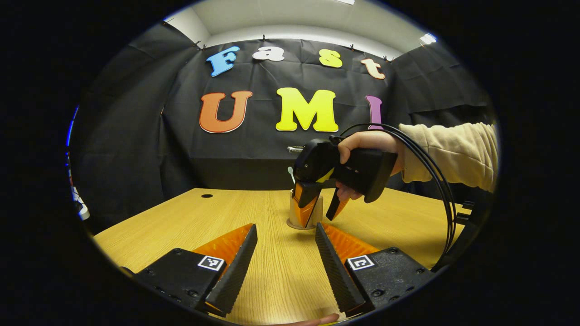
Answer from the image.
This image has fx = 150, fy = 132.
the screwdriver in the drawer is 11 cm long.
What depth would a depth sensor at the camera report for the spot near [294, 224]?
About 324 millimetres from the camera.
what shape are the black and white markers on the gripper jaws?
square
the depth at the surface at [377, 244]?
I'd say 210 millimetres.
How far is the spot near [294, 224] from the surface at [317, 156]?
The distance is about 209 millimetres.
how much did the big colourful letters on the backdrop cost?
i can't tell what the letters cost from a photo.
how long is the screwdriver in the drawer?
the screwdriver is 11 cm long.
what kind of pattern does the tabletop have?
it has a light wood grain pattern.
